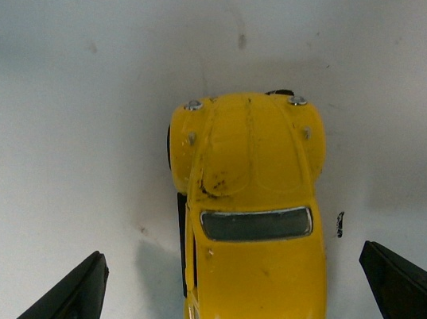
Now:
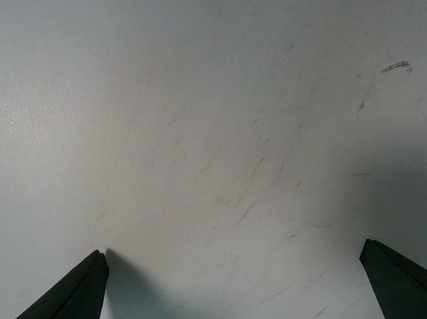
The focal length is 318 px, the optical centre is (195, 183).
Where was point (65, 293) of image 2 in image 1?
on the gripper
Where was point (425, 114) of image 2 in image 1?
out of view
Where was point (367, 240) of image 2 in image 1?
on the gripper
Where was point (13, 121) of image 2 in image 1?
out of view
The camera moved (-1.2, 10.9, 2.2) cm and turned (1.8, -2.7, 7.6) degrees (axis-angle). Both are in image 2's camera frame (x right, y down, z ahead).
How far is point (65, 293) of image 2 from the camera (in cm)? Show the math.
Match in image 1: it moves with the camera, so can't triangulate
Depth by eye ≈ 7.7 cm
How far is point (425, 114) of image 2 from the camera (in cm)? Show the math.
Match in image 1: out of view, so can't triangulate
Depth by eye ≈ 9.6 cm
